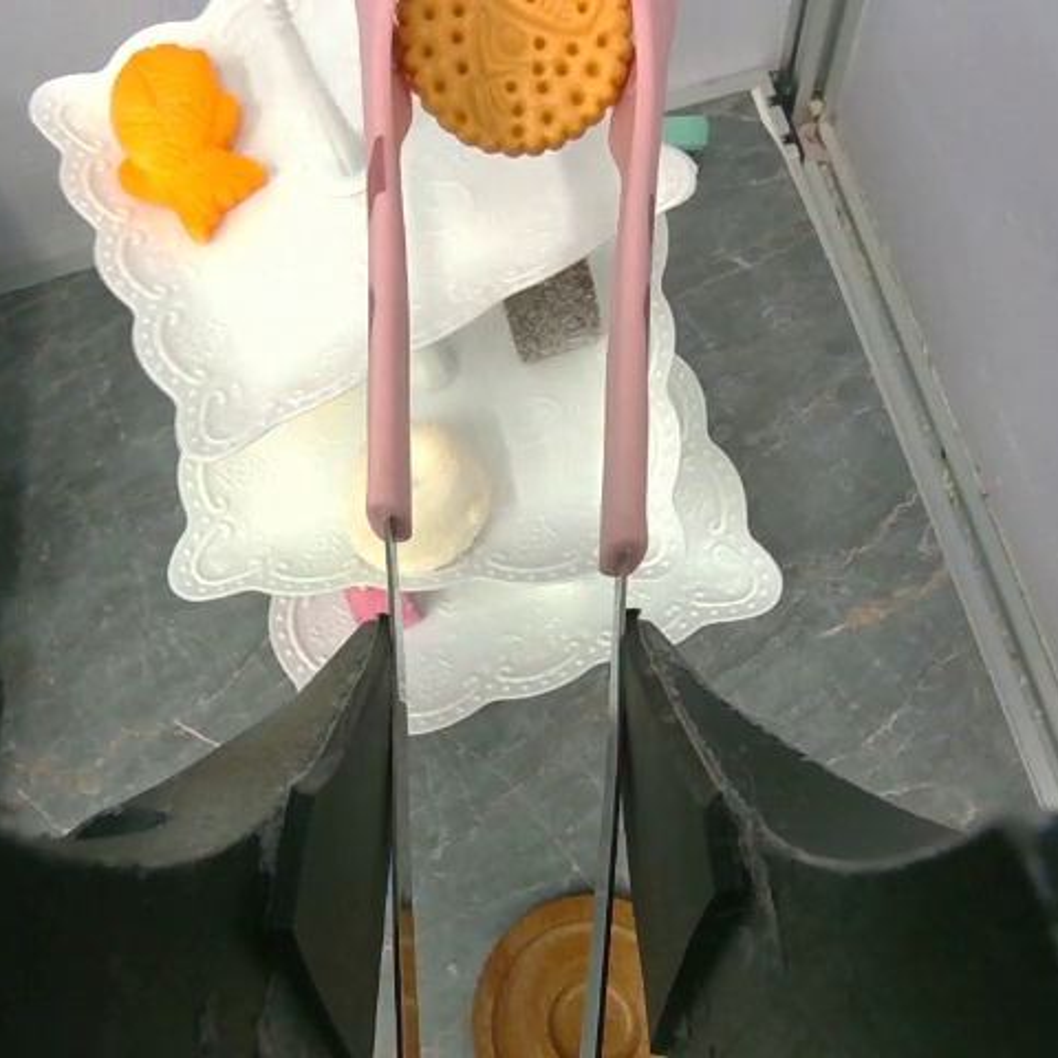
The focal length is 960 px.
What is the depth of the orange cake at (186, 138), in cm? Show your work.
Actual span ≈ 3.7 cm
Endpoints: (120, 165), (241, 118)
Span in the image = √((241 − 120)² + (165 − 118)²) = 130 px
Depth = focal length × actual span ÷ span in the image = 960 × 3.7 ÷ 130 = 27.3 cm
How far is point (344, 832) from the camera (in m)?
0.090
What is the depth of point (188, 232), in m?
0.270
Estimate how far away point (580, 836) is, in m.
0.452
